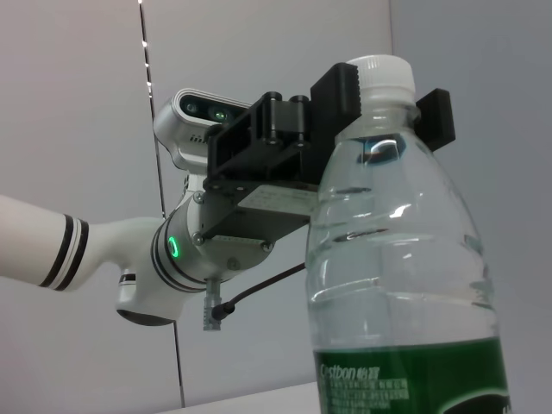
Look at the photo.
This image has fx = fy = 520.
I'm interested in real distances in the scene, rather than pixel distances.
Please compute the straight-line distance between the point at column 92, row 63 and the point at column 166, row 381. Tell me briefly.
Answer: Roughly 45.0 cm in a straight line.
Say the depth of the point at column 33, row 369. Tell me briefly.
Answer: Close to 69.6 cm.
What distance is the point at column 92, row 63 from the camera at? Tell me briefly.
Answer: It's 69.7 cm away.
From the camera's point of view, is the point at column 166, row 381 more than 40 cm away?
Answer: Yes.
